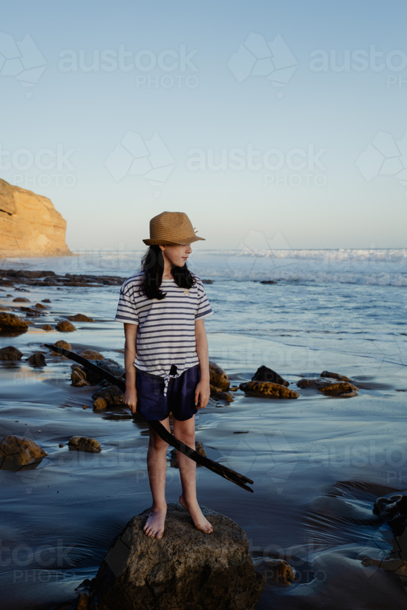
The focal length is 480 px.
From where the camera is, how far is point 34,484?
3.09 meters

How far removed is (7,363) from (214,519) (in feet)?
16.3

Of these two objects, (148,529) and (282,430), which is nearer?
(148,529)

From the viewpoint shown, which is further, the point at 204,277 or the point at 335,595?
the point at 204,277

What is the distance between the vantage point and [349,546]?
2623 millimetres

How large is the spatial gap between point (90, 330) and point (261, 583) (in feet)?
27.3

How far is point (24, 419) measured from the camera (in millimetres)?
4328

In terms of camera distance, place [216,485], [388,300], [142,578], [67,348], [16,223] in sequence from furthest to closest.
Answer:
[16,223]
[388,300]
[67,348]
[216,485]
[142,578]

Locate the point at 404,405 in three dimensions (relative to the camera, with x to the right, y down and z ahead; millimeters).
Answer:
(2274, 1137, 5465)

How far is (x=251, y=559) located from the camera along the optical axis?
225cm

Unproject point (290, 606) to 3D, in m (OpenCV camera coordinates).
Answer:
(0.39, 1.35, 2.16)

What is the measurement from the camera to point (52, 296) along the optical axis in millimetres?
18797

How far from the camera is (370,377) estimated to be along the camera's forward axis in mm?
7035

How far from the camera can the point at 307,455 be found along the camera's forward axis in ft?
12.6

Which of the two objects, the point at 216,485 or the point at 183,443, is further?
the point at 216,485

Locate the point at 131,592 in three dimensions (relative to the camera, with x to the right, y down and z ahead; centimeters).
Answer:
(-31, 124, 209)

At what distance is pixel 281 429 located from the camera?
454cm

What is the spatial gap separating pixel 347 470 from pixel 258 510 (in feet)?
3.07

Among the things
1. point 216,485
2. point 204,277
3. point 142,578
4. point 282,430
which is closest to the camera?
point 142,578

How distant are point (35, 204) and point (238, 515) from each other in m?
76.8

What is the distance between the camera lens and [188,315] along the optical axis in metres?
2.48

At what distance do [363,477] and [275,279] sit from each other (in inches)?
1392

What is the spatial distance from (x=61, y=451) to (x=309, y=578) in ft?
6.86
